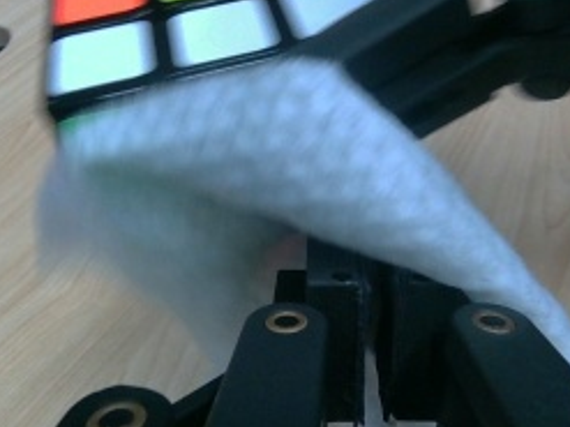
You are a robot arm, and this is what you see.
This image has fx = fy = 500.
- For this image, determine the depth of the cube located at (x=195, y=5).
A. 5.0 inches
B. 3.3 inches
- B
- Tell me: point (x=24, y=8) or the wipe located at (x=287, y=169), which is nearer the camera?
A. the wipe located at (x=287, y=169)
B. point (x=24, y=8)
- A
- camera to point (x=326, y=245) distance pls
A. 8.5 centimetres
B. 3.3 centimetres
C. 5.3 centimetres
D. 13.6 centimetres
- A
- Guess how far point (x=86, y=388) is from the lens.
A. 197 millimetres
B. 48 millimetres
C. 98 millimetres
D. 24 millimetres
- A
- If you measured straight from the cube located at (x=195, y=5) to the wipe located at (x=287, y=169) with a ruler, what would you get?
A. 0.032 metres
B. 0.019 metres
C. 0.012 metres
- A
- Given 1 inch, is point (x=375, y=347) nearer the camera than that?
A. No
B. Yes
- A
